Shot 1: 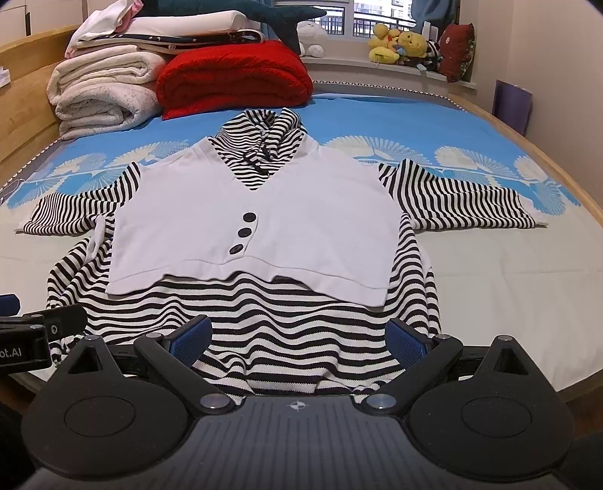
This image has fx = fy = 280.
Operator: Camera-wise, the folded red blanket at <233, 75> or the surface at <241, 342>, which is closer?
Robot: surface at <241, 342>
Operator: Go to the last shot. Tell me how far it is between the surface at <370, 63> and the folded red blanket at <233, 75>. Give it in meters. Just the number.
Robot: 0.797
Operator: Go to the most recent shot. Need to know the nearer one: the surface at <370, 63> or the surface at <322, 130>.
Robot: surface at <322, 130>
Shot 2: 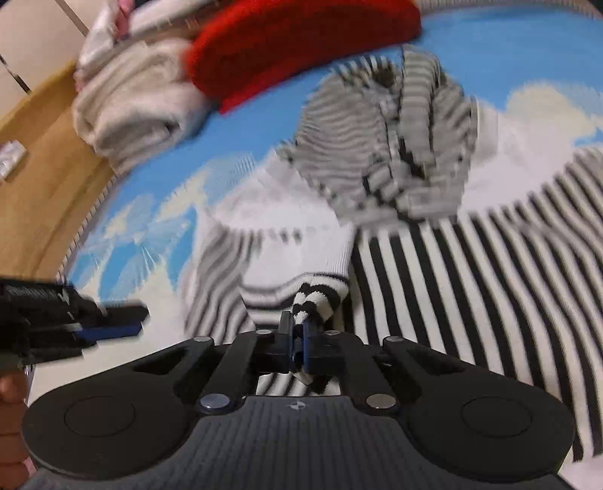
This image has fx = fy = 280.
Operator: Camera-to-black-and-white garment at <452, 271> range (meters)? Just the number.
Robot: 0.185
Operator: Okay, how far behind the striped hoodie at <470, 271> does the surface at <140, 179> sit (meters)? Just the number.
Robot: 0.589
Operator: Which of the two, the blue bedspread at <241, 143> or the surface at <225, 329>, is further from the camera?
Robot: blue bedspread at <241, 143>
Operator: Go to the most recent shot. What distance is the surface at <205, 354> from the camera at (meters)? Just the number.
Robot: 0.081
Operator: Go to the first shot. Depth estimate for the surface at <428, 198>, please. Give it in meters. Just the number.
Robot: 0.476
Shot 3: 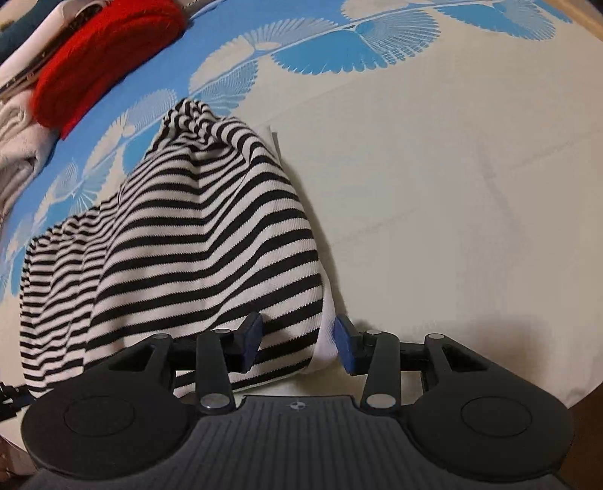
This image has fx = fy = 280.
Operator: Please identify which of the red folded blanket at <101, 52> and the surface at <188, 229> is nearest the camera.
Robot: surface at <188, 229>
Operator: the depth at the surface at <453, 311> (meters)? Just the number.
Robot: 0.161
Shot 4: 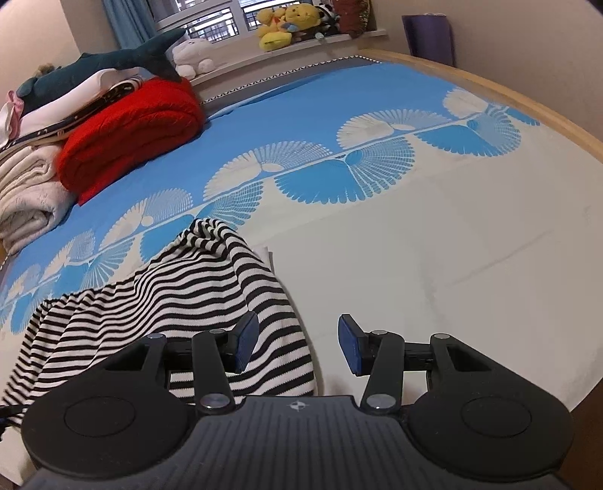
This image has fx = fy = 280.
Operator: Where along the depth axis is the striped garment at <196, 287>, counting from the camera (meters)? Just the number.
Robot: 0.319
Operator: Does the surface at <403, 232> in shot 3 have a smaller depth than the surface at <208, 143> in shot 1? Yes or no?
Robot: yes
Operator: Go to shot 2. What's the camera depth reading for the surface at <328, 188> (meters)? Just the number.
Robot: 0.292
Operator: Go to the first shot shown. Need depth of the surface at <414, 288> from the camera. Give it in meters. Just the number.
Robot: 0.282
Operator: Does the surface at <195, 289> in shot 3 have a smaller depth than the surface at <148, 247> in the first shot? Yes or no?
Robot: yes
